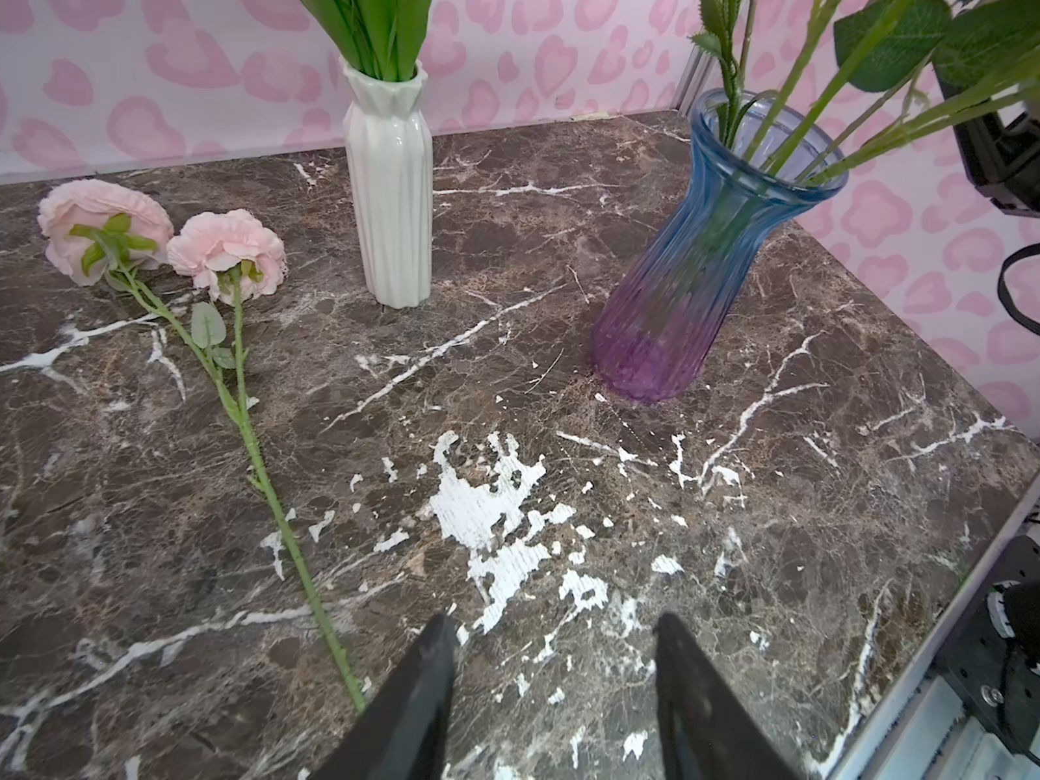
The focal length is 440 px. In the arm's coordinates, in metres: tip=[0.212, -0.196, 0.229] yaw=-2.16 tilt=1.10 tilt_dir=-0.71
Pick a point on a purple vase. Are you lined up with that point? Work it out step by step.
Purple vase: pixel (665, 310)
Where the gripper would land if it went straight down: (470, 692)
Offset right in the image ≈ 0.114 m
Offset up in the image ≈ 0.225 m
Image right, in the arm's axes = (cos(yaw), sin(yaw)) = (cos(-2.16), sin(-2.16)) = (-0.556, -0.831)
Image up, in the arm's axes = (-sin(yaw), cos(yaw)) = (0.831, -0.556)
Move = offset right · image right + offset up · image up = 0.114 · (-0.556, -0.831) + 0.225 · (0.831, -0.556) = (0.124, -0.220) m
Goal = tip + move = (0.212, -0.196) + (0.124, -0.220) = (0.336, -0.416) m
Distance to move = √(0.124² + (-0.220)²) = 0.253 m
Lined up (within 0.02 m)? 0.253 ≥ 0.02, so no
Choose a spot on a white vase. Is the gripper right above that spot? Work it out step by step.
White vase: pixel (388, 147)
Where the gripper would land if it went straight down: (470, 692)
Offset right in the image ≈ -0.097 m
Offset up in the image ≈ 0.279 m
Image right, in the arm's axes = (cos(yaw), sin(yaw)) = (cos(-2.16), sin(-2.16)) = (-0.556, -0.831)
Image up, in the arm's axes = (-sin(yaw), cos(yaw)) = (0.831, -0.556)
Move = offset right · image right + offset up · image up = -0.097 · (-0.556, -0.831) + 0.279 · (0.831, -0.556) = (0.286, -0.075) m
Goal = tip + move = (0.212, -0.196) + (0.286, -0.075) = (0.498, -0.271) m
Distance to move = √(0.286² + (-0.075)²) = 0.296 m
Lined up (within 0.02 m)? 0.296 ≥ 0.02, so no
